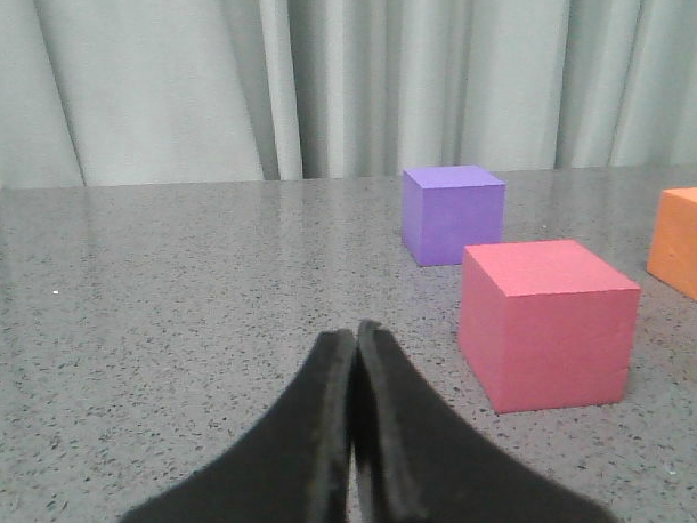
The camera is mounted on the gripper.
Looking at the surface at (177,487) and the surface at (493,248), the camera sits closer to the surface at (177,487).
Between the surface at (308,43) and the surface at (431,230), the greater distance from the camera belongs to the surface at (308,43).
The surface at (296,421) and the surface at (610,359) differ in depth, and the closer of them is the surface at (296,421).
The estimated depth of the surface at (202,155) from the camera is 24.8 in.
